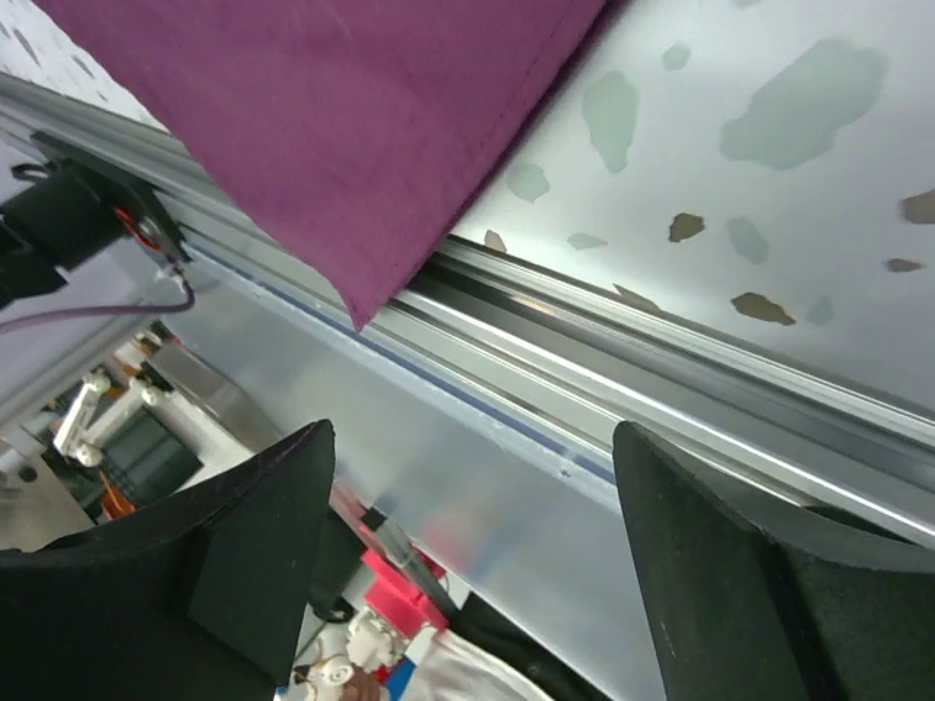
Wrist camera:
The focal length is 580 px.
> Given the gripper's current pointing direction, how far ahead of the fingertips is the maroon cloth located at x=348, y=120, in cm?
About 8.6 cm.
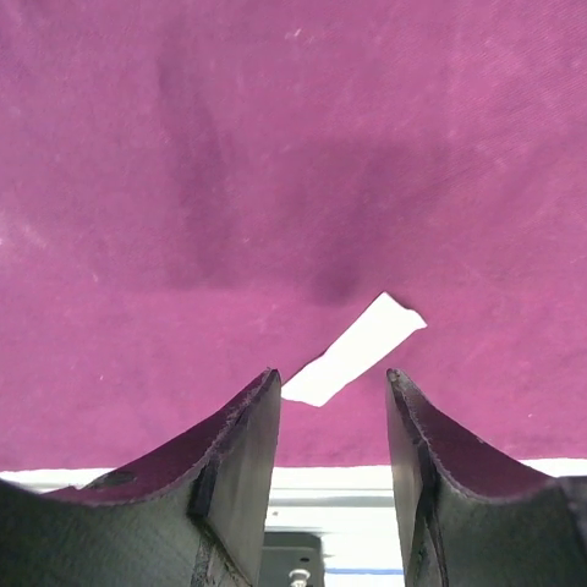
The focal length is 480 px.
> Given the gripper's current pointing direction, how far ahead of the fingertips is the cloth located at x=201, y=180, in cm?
About 4.7 cm.
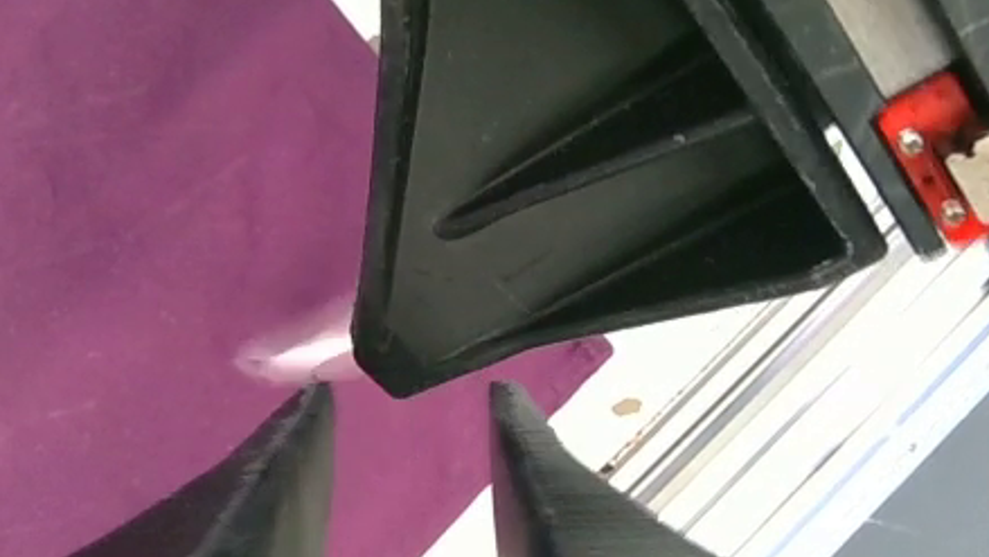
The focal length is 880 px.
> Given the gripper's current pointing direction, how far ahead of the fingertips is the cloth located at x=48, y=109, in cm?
About 10.8 cm.
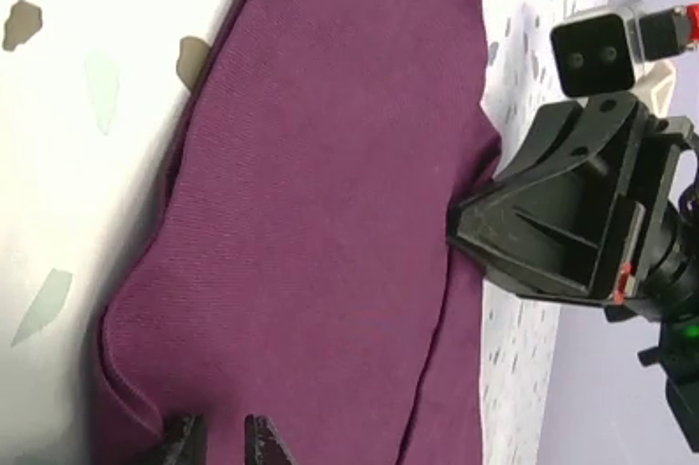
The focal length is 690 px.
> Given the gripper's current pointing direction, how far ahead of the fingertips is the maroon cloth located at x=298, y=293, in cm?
About 4.0 cm.
